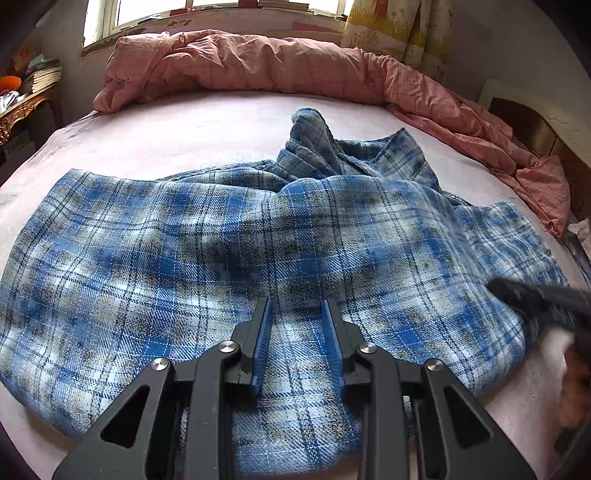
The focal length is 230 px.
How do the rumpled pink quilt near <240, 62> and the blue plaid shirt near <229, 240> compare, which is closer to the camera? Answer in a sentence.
Between the rumpled pink quilt near <240, 62> and the blue plaid shirt near <229, 240>, the one that comes first in depth is the blue plaid shirt.
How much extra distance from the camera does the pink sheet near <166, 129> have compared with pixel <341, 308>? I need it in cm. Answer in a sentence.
Depth-wise, the pink sheet near <166, 129> exceeds pixel <341, 308> by 16.7cm.
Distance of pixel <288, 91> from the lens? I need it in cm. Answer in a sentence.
Relative to the camera, pixel <288, 91> sits at a depth of 52.6cm.
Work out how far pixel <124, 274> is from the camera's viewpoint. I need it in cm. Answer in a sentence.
The camera sees pixel <124, 274> at a depth of 10.0cm.
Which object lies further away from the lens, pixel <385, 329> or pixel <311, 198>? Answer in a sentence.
Of the pair pixel <385, 329> and pixel <311, 198>, the one farther out is pixel <311, 198>.
